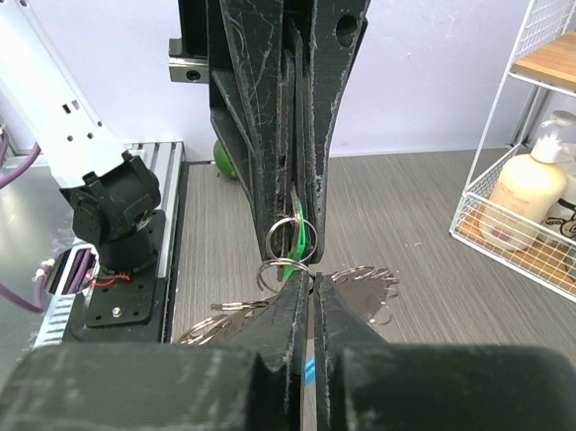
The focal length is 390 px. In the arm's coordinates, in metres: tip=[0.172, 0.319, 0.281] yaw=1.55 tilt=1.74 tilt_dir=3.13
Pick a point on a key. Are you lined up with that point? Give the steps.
Key: pixel (297, 243)
Spot straight below the gripper: (310, 282)
Gap right in the image ≈ -0.005 m
Gap up in the image ≈ 0.001 m
Image right, in the arm's axes = (cos(yaw), sin(yaw)) = (cos(1.55), sin(1.55)) = (0.021, 1.000)
Image up, in the arm's axes = (-sin(yaw), cos(yaw)) = (-1.000, 0.021)
Move = gap right × image right + gap up × image up = -0.005 × (0.021, 1.000) + 0.001 × (-1.000, 0.021) = (-0.001, -0.005) m
Goal = tip + move = (0.172, 0.319) + (-0.001, -0.005) = (0.171, 0.314) m
Length of the move = √((-0.001)² + (-0.005)²) = 0.005 m
Lined up (within 0.02 m)? 0.005 < 0.02, so yes
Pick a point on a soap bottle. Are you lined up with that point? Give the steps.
Soap bottle: pixel (530, 187)
Spot straight below the gripper: (310, 282)
Gap right in the image ≈ 0.274 m
Gap up in the image ≈ 0.295 m
Image right, in the arm's axes = (cos(yaw), sin(yaw)) = (cos(1.55), sin(1.55)) = (0.021, 1.000)
Image up, in the arm's axes = (-sin(yaw), cos(yaw)) = (-1.000, 0.021)
Move = gap right × image right + gap up × image up = 0.274 × (0.021, 1.000) + 0.295 × (-1.000, 0.021) = (-0.289, 0.280) m
Goal = tip + move = (0.172, 0.319) + (-0.289, 0.280) = (-0.117, 0.599) m
Length of the move = √((-0.289)² + 0.280²) = 0.402 m
Lined up (within 0.02 m)? 0.402 ≥ 0.02, so no
